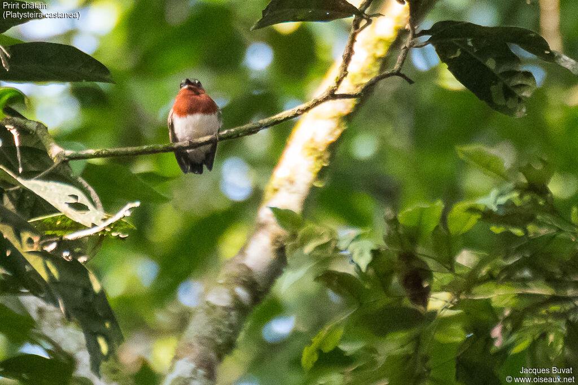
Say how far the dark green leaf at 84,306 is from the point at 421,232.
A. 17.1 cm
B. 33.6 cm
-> B. 33.6 cm
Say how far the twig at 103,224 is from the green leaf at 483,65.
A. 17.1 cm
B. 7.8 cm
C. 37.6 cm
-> C. 37.6 cm
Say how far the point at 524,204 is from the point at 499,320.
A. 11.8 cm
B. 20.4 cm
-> A. 11.8 cm
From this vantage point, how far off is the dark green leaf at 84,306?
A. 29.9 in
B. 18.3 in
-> A. 29.9 in
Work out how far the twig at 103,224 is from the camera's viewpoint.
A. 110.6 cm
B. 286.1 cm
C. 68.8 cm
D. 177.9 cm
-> C. 68.8 cm
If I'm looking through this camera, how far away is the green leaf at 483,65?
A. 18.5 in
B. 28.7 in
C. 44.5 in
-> B. 28.7 in
